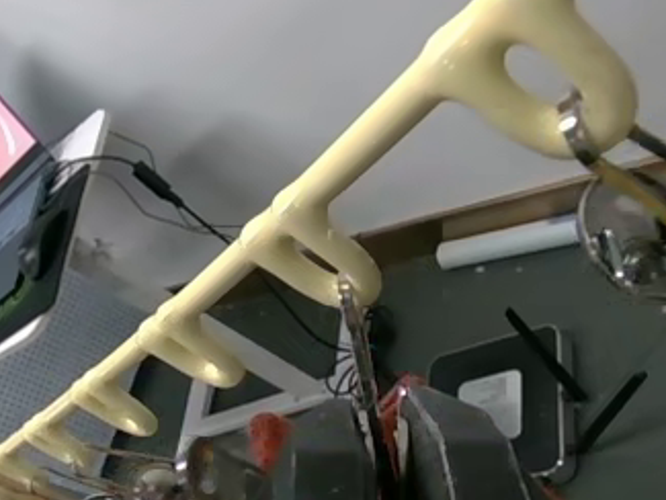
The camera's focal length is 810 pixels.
Q1. Can you tell how far the spot at pixel x=324, y=484 is from the camera?
A1. ~2.9 inches

Q2. What is the distance between the camera and the spot at pixel x=54, y=160?
A2. ~48.4 inches

Q3. Which has the larger depth value, the spot at pixel x=64, y=228 or the spot at pixel x=300, y=464?
A3. the spot at pixel x=64, y=228

Q4. How far from the camera would you say the spot at pixel x=60, y=171 is?
A4. ~47.0 inches

